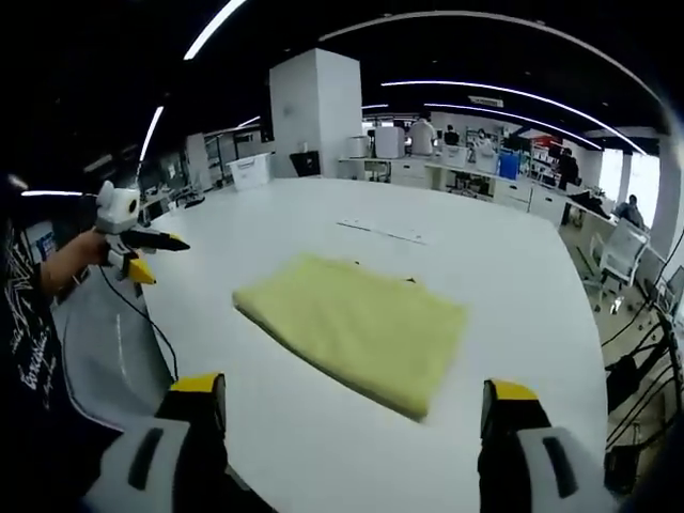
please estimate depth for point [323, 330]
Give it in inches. Estimated at 12.5in.
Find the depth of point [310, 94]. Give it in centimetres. It's 217.0cm away.
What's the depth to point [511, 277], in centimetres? The depth is 40.0cm.
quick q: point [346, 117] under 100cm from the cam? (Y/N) N
